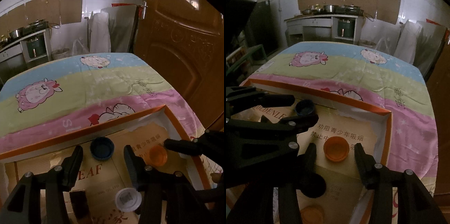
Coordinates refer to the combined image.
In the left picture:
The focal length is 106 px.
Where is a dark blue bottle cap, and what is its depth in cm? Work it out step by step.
Location: (102, 148)
Edge pixels: (90, 151), (114, 146)
Size in the image = √((114 − 90)² + (151 − 146)²) = 25 px
Physical size ≈ 3.1 cm
Depth = focal length × physical size / size in the image = 106 × 3.1 / 25 = 13.1 cm
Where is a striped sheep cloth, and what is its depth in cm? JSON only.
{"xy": [88, 82], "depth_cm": 22.4}
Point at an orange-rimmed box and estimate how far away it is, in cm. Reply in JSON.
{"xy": [54, 139], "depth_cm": 11.2}
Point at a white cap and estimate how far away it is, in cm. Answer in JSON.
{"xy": [128, 199], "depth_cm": 9.5}
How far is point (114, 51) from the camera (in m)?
1.198
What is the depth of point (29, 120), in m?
0.162
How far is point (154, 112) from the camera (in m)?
0.154
